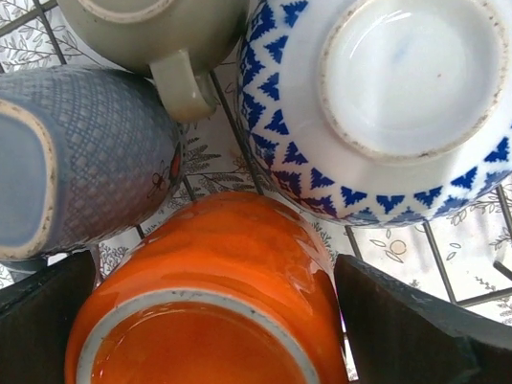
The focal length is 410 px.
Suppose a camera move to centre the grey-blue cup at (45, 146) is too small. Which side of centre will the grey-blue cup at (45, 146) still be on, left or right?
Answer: Left
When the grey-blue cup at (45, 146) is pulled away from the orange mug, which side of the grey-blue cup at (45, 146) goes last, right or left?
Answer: Right
